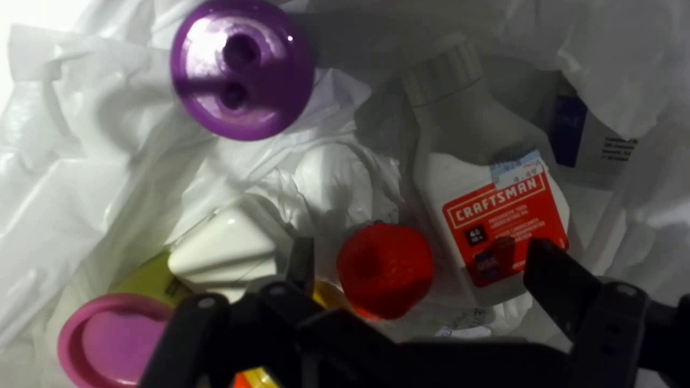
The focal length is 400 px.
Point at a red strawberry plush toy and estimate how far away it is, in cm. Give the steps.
Position in the image: (385, 272)
Edge pixels: (370, 224), (403, 315)
Span in the image = sqrt((403 - 370)**2 + (315 - 224)**2) = 97 px
Physical span ~ 4.3 cm
Distance = focal length * physical span / span in the image = 400 * 4.3 / 97 = 17.7 cm
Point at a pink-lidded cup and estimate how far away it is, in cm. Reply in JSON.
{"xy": [116, 341], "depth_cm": 15.6}
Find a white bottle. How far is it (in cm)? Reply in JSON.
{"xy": [485, 129], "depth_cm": 15.9}
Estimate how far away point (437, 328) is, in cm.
21.2
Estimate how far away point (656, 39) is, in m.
0.091
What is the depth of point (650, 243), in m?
0.152
